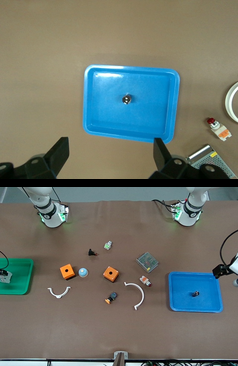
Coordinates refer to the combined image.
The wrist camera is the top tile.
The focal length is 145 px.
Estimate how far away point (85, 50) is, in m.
0.545
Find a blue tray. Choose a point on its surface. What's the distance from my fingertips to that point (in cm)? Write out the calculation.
Where the fingertips would meet: pixel (111, 145), depth ~ 16.4 cm
Blue tray: pixel (89, 112), depth ~ 55.8 cm
Forward = object depth - fingertip depth = 55.8 - 16.4 = 39.4 cm
Right of the fingertips ~ -11.0 cm
Down from the fingertips ~ 1.9 cm
Distance = sqrt(forward**2 + right**2 + down**2) = sqrt(39.4**2 + (-11.0)**2 + 1.9**2) = 41.0 cm
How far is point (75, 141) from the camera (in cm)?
59.3
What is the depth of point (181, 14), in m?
0.483
